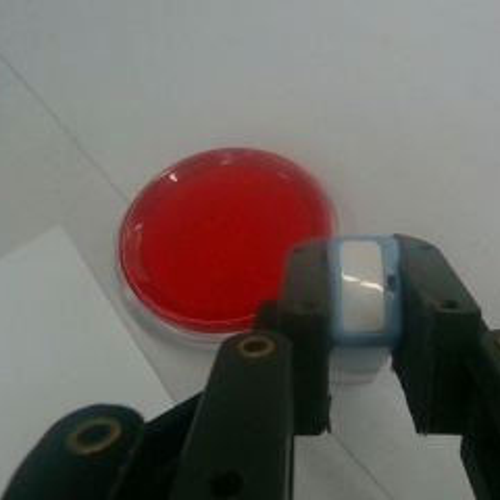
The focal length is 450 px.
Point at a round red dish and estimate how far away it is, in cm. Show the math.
Location: (232, 205)
Opposite edges: (151, 308), (283, 159)
Span in the image = sqrt((283 - 151)^2 + (308 - 159)^2) = 199 px
True span ≈ 7.3 cm
Distance = focal length * true span / span in the image = 450 * 7.3 / 199 = 16.5 cm
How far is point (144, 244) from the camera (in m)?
0.160
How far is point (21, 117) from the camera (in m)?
0.212
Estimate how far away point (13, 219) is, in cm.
18.3
